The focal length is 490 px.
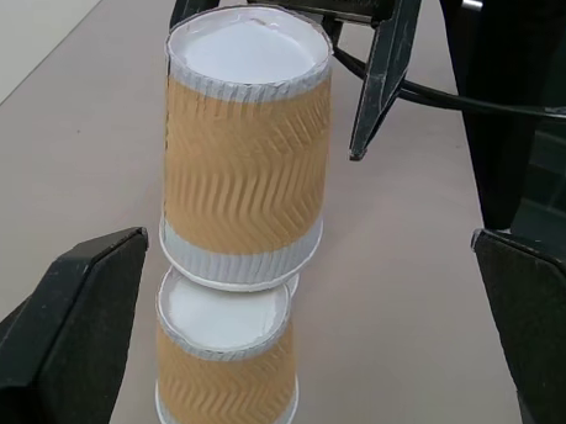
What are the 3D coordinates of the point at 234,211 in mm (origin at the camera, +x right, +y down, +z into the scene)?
(-14, 0, 145)

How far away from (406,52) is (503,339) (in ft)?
0.45

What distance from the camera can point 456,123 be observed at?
0.41 meters

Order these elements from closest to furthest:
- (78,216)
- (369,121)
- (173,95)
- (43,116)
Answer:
(173,95) < (369,121) < (78,216) < (43,116)

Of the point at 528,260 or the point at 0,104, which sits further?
the point at 0,104

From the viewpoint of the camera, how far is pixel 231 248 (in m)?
0.15

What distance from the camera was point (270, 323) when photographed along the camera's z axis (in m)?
0.17

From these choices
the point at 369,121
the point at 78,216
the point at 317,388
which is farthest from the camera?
the point at 78,216

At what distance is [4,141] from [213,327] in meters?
0.28

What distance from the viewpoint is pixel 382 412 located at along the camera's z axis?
0.765ft

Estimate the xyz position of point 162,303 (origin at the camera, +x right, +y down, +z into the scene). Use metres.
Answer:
(-0.042, 0.032, 0.166)

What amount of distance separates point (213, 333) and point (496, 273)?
9.7 centimetres

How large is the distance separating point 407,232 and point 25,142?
0.28 m

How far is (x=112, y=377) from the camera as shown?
82mm

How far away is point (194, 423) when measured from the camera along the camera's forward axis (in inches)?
7.43

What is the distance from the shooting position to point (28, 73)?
418 mm

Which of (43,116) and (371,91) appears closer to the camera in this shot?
(371,91)

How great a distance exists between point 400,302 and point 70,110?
0.963 feet

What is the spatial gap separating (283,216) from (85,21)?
44.3cm

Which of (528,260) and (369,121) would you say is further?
(369,121)

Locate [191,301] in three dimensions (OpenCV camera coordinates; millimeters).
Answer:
(-32, 31, 168)

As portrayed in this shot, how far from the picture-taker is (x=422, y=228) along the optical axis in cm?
32.3

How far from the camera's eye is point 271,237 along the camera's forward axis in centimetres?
15.4
